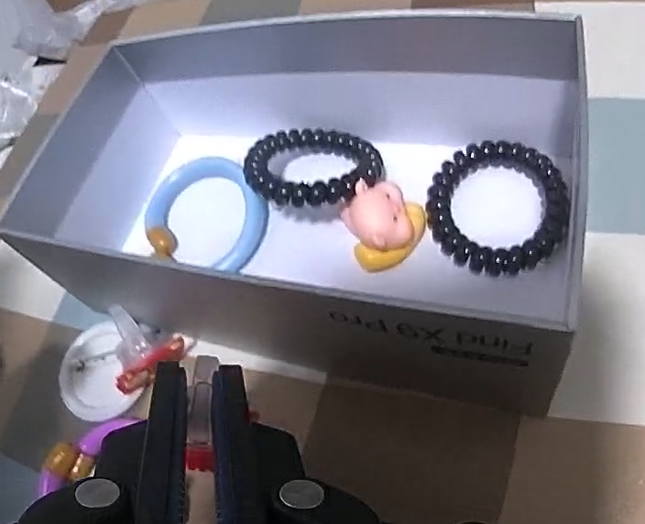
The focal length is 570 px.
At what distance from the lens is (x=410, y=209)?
192 mm

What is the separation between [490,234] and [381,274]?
40 millimetres

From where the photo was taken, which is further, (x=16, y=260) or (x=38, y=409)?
(x=16, y=260)

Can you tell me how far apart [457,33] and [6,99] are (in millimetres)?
1029

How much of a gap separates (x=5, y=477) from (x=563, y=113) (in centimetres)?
25.0

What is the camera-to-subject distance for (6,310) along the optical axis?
23.7 cm

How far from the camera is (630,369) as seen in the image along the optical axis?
151 mm

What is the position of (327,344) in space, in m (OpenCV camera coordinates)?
(0.002, 0.023, 0.155)

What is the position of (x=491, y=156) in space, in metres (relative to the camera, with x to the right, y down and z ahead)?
(0.062, -0.037, 0.196)

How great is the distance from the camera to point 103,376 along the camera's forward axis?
0.665 ft

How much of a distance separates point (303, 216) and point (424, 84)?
0.067 meters

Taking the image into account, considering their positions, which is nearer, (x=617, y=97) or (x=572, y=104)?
(x=572, y=104)

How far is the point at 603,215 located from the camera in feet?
0.585

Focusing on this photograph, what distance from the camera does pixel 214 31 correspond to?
19.1 cm

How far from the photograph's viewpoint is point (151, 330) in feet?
0.681

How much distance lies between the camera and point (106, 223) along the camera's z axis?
22.3cm

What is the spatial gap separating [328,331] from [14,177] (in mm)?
238

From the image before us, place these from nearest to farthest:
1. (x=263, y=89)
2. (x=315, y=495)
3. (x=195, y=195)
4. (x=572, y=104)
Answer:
(x=315, y=495) → (x=572, y=104) → (x=263, y=89) → (x=195, y=195)

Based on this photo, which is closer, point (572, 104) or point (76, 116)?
point (572, 104)

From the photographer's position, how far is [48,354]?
217mm

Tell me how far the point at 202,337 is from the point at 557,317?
12.1cm

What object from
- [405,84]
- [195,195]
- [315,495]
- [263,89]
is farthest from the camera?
[195,195]

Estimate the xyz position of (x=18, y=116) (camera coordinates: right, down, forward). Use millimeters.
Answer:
(-579, -283, 953)
